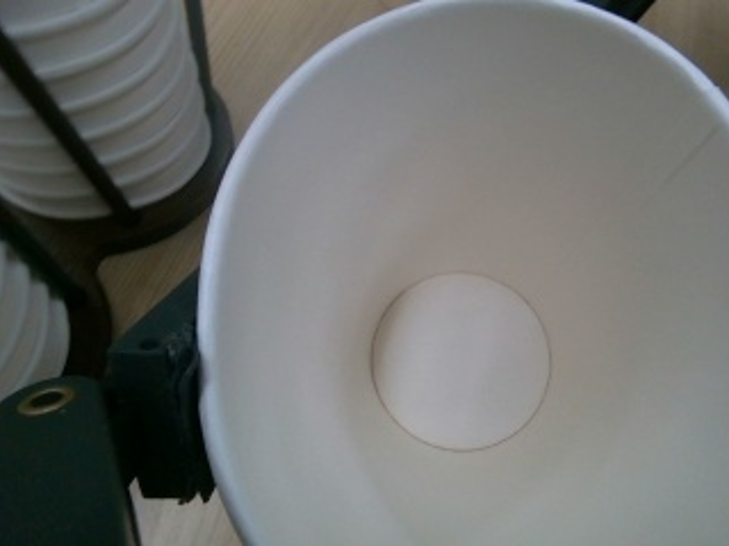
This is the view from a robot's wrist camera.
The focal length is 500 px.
Prompt: How far apart, point to point, are the cup @ (x=461, y=362) and point (x=194, y=317)?
Response: 3.1 inches

Prompt: What's the z-distance of the cup @ (x=461, y=362) from the camera?
Response: 5.1 inches

Prompt: how much deeper in the frame is point (x=89, y=196) than point (x=700, y=396)
Response: 4.8 inches

Prompt: depth of point (x=718, y=76)
Response: 11.9 inches

Prompt: Can you tell me which is farther away, point (x=121, y=303) or point (x=721, y=426)?
Response: Point (x=121, y=303)

